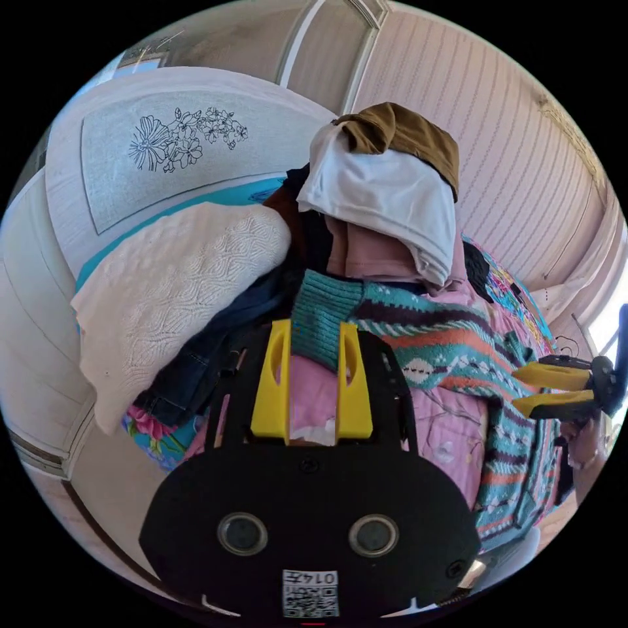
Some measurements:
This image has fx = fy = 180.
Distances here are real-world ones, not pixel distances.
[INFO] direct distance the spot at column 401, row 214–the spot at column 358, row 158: 3in
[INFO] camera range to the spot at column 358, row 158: 5in
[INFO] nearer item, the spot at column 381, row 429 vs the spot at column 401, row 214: the spot at column 381, row 429
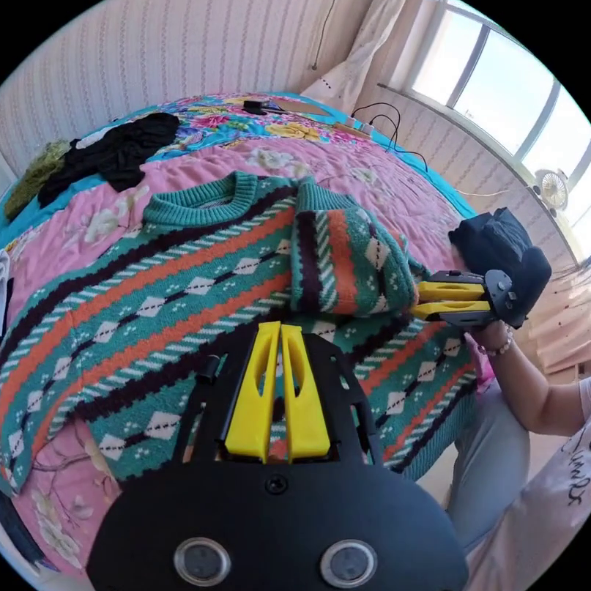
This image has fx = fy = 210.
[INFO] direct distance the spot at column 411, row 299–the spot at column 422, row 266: 5in
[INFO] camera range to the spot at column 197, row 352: 8in
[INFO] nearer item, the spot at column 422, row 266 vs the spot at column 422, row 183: the spot at column 422, row 266
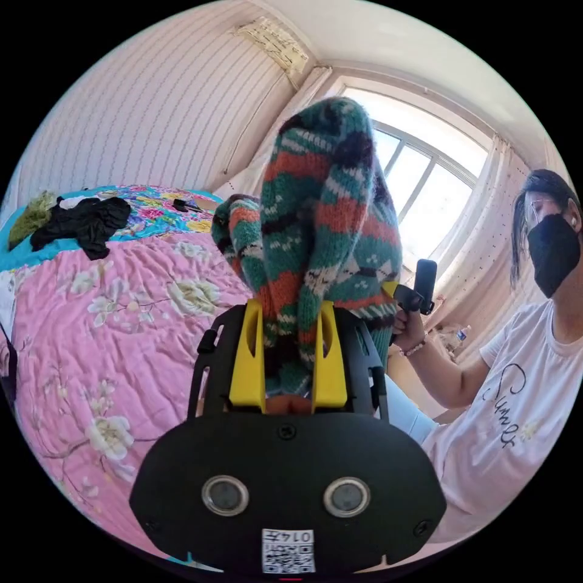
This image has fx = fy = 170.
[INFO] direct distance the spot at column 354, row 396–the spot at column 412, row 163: 85in
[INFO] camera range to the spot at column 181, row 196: 43in
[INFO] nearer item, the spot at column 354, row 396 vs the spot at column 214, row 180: the spot at column 354, row 396
